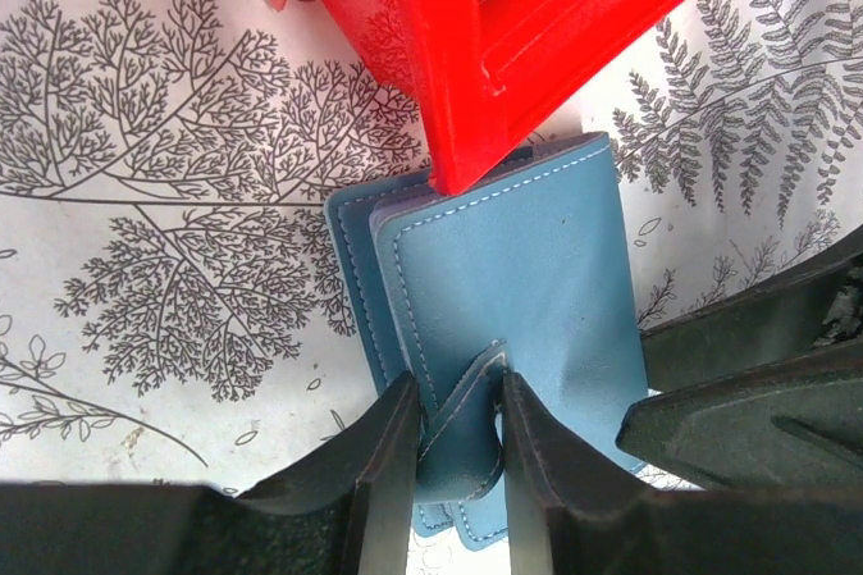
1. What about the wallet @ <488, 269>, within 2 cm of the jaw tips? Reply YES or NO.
NO
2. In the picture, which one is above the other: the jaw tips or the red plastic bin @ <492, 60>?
the red plastic bin @ <492, 60>
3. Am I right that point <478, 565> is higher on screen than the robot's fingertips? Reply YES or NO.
NO
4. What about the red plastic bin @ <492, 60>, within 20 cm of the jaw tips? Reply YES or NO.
YES
